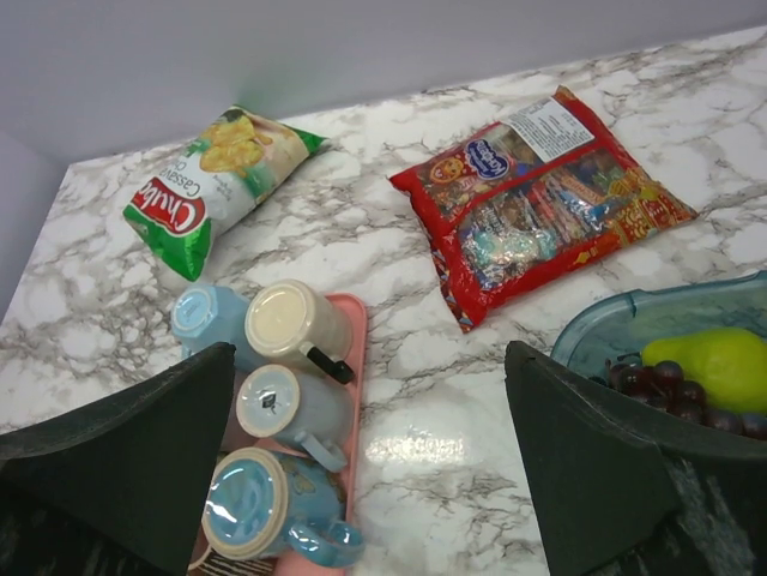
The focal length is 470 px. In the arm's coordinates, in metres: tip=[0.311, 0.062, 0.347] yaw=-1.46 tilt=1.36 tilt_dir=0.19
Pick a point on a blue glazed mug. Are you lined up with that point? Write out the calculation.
Blue glazed mug: at (272, 503)
Where the gripper would land, going straight down: (500, 469)
Offset right in the picture ≈ -0.163 m
Offset up in the picture ≈ -0.031 m
Picture right, in the arm's axes = (cos(yaw), sin(yaw)) = (cos(-1.46), sin(-1.46)) = (0.111, -0.994)
Picture up, in the arm's axes = (-sin(yaw), cos(yaw)) = (0.994, 0.111)
Move = offset right × picture right + offset up × picture up = -0.163 × (0.111, -0.994) + (-0.031) × (0.994, 0.111) = (-0.049, 0.159) m
New position = tip + move = (0.311, 0.062) + (-0.049, 0.159) = (0.262, 0.221) m
Distance to move = √((-0.049)² + 0.159²) = 0.166 m
Lined up (within 0.02 m)? 0.166 ≥ 0.02, so no
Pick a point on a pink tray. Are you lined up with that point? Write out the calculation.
Pink tray: at (355, 309)
Where the gripper would land, going straight down: (500, 469)
Offset right in the picture ≈ -0.143 m
Offset up in the picture ≈ 0.178 m
Picture right, in the arm's axes = (cos(yaw), sin(yaw)) = (cos(-1.46), sin(-1.46)) = (0.111, -0.994)
Picture up, in the arm's axes = (-sin(yaw), cos(yaw)) = (0.994, 0.111)
Move = offset right × picture right + offset up × picture up = -0.143 × (0.111, -0.994) + 0.178 × (0.994, 0.111) = (0.161, 0.162) m
New position = tip + move = (0.311, 0.062) + (0.161, 0.162) = (0.472, 0.224) m
Distance to move = √(0.161² + 0.162²) = 0.228 m
Lined up (within 0.02 m)? 0.228 ≥ 0.02, so no
